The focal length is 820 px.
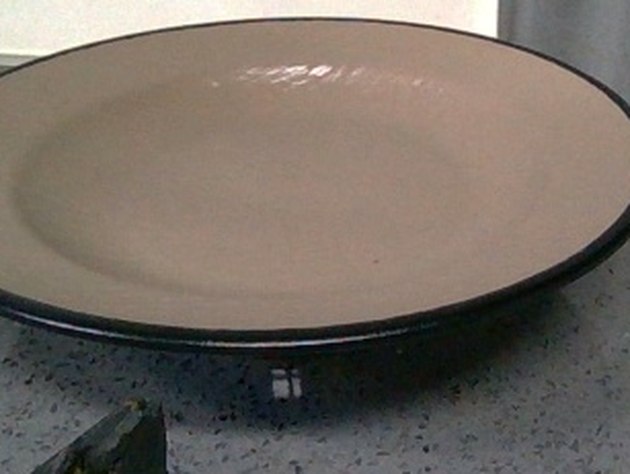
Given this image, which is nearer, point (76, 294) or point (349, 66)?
point (76, 294)

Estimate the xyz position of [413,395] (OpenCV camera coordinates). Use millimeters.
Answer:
(26, 42, 216)

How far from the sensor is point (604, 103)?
0.263m

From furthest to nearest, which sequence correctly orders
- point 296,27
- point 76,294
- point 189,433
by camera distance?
point 296,27 > point 189,433 > point 76,294

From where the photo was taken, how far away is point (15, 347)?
24.5 cm

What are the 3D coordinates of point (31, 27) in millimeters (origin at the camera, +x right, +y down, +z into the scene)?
(-175, -131, 534)

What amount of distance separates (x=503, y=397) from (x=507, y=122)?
4.34 inches

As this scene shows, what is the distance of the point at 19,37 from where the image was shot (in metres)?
0.512

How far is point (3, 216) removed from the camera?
0.226 m

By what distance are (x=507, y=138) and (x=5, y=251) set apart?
0.533ft

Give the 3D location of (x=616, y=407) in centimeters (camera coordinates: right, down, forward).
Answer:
(7.9, 4.5, 20.7)

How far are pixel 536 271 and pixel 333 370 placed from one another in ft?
0.235

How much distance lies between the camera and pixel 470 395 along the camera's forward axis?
0.215m

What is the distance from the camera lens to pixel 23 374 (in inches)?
9.20

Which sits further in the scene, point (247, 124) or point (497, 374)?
point (247, 124)

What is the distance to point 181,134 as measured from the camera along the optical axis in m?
0.309

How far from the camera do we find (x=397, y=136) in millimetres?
303

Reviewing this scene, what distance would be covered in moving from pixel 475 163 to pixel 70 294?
0.149 m

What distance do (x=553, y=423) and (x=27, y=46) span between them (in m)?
0.405

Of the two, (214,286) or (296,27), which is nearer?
(214,286)

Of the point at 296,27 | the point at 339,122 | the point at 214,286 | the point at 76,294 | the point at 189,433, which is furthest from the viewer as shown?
the point at 296,27

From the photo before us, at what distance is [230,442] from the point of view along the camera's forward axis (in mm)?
206

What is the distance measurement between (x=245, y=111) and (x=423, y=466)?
0.175 m
